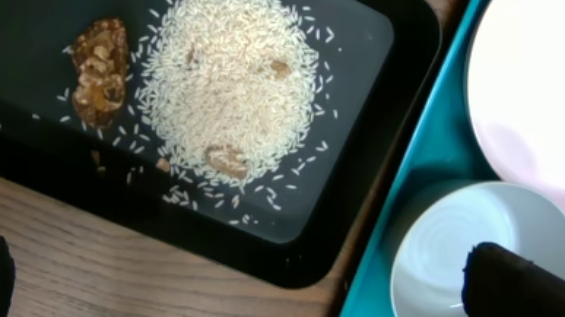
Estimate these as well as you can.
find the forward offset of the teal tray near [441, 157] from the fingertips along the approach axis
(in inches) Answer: 7.7 in ahead.
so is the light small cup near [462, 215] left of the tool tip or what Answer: no
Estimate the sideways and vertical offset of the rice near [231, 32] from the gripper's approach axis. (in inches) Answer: To center the rice near [231, 32] on the tool axis, the gripper moves 0.2 in left and 0.9 in down.
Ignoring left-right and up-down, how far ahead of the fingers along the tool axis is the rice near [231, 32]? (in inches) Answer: 8.0 in in the pointing direction.
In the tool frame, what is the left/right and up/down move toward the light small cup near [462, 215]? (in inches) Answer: Move the gripper 5.8 in right and 5.5 in down.
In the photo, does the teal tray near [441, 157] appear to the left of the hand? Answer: no
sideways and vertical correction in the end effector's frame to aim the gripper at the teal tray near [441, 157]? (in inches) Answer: The alignment correction needed for the teal tray near [441, 157] in the gripper's own frame is 5.3 in right and 4.2 in down.
